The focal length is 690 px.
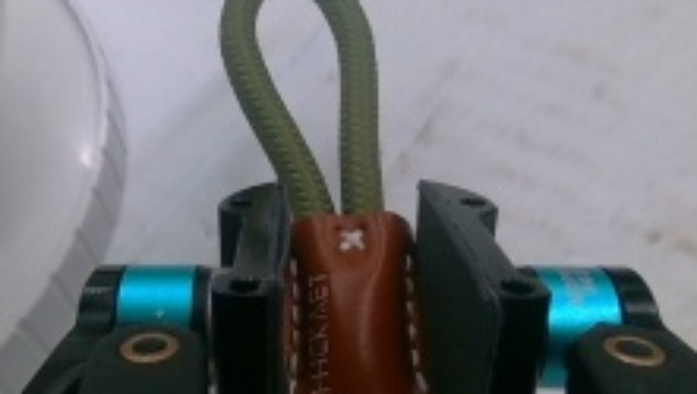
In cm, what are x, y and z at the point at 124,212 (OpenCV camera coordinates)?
(-5.0, 0.4, 14.8)

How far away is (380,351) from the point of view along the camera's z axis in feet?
0.307

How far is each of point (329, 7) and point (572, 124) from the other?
7.6 centimetres

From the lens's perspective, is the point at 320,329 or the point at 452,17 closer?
the point at 320,329

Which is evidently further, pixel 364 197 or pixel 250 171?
pixel 250 171

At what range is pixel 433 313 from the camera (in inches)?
3.76

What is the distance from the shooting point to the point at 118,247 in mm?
143

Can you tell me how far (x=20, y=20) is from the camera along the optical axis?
0.161 m

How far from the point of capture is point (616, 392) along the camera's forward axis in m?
0.067

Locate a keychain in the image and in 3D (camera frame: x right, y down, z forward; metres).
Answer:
(348, 332), at (0.000, 0.019, 0.094)

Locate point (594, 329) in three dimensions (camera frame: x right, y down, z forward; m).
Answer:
(0.027, 0.015, 0.078)

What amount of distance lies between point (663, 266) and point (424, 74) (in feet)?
0.236

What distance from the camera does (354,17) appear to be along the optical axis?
4.82 inches

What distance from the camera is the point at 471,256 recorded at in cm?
8.7

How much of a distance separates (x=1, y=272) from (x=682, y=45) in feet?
0.576

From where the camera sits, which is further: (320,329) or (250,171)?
(250,171)

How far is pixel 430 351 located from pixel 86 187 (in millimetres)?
80

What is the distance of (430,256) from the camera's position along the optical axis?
9.8 centimetres
